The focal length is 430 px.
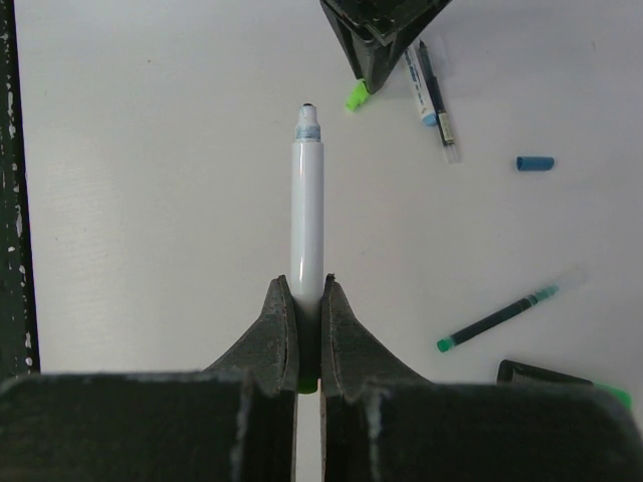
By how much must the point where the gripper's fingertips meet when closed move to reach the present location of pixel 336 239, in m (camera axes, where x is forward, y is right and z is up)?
(0.202, 0.015, 0.018)

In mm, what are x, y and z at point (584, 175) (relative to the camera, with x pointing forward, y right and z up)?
(395, 240, 60)

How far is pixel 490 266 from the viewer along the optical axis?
0.365m

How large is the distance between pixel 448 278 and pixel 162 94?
11.07 inches

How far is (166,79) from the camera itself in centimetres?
35.9

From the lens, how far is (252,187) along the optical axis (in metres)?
0.351

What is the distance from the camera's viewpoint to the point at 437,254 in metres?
0.361

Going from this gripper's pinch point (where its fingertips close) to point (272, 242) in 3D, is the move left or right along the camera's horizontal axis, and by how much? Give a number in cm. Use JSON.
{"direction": "left", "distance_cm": 3.5}

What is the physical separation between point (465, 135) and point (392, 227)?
112mm

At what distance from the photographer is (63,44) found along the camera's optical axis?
0.353 meters

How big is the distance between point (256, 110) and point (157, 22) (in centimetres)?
11.7

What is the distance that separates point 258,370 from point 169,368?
26.8cm

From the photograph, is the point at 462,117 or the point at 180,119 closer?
the point at 180,119

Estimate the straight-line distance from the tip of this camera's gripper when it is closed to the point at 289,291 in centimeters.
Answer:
2.5

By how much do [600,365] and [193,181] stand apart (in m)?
0.369

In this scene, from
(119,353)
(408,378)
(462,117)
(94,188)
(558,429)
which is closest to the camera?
(558,429)

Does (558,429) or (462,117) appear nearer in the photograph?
(558,429)

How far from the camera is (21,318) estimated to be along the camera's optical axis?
307 millimetres

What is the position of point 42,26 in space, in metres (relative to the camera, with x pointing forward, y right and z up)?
(0.354, -0.232, 0.179)

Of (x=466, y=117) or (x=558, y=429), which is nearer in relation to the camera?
(x=558, y=429)

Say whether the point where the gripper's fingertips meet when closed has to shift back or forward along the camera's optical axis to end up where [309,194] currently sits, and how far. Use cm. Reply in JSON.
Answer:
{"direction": "back", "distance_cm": 2.7}

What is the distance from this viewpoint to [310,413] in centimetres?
9.1

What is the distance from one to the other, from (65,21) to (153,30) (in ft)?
0.234

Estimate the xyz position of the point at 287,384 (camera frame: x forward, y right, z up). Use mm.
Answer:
(70, -5, -23)

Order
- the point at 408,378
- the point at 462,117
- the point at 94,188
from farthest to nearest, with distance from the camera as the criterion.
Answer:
the point at 462,117, the point at 94,188, the point at 408,378

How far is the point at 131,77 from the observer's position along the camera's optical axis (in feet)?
1.165

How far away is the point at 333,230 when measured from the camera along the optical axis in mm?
352
